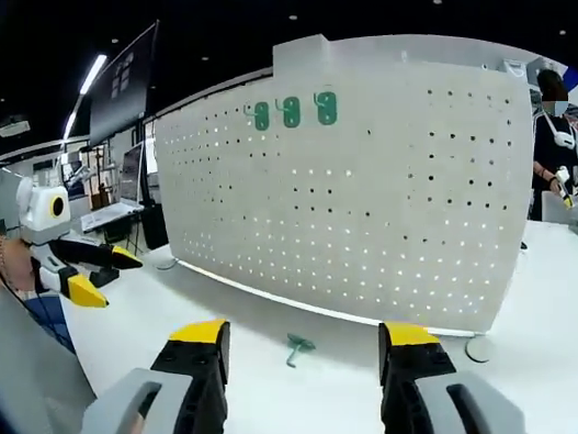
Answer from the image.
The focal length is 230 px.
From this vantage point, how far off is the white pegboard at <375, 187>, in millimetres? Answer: 270 millimetres
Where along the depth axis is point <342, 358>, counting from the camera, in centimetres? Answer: 26.4 centimetres
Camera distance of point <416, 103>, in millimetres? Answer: 216 millimetres
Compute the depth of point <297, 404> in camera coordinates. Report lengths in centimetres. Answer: 19.9 centimetres
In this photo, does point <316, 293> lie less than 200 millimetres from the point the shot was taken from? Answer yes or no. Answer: no
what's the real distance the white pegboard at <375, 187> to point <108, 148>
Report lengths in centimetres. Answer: 567.2 centimetres
